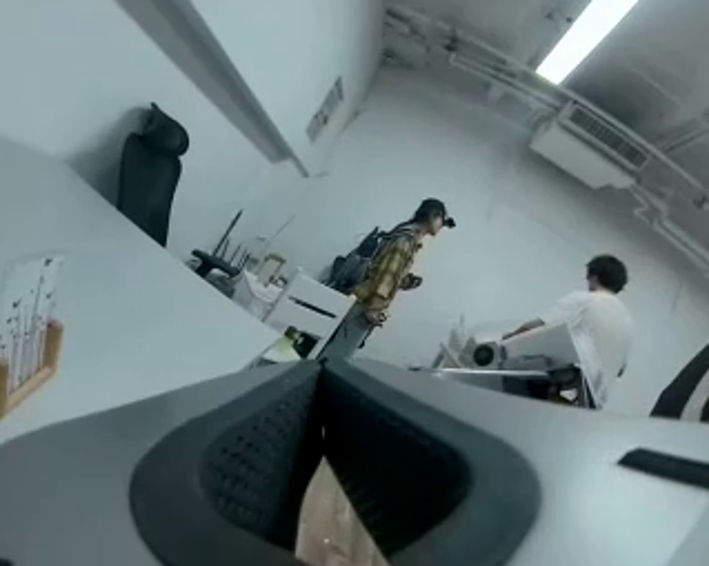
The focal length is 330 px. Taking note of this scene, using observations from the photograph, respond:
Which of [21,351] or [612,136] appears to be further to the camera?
[612,136]

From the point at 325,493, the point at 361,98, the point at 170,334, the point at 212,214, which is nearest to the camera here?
the point at 170,334

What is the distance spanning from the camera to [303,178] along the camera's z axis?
2.981m

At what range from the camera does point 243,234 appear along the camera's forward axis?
2.591 meters

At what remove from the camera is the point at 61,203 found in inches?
24.27

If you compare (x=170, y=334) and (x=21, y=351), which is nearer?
(x=21, y=351)

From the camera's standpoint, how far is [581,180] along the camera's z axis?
2.937m

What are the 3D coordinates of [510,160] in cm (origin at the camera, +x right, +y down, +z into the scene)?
(153.5, -112.7, 297.6)

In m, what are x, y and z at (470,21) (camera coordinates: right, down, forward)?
(1.003, -2.063, 2.136)

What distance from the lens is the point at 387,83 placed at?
2.950m

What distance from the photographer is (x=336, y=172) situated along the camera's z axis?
3055mm

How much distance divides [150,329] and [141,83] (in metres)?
1.038

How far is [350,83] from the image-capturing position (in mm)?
2446

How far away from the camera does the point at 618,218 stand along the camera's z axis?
298.5 cm

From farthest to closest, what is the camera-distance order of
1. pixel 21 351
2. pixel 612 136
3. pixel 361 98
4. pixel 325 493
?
pixel 361 98
pixel 612 136
pixel 325 493
pixel 21 351

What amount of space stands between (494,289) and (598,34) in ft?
7.304

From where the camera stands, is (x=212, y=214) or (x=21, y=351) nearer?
(x=21, y=351)

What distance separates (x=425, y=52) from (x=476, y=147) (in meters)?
1.030

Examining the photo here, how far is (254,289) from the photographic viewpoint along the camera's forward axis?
1.528m

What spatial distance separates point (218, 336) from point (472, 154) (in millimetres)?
3039

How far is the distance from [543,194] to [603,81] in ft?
3.848

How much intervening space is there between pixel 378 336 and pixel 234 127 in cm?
220.5

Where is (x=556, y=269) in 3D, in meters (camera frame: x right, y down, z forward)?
(1.947, -0.065, 3.046)
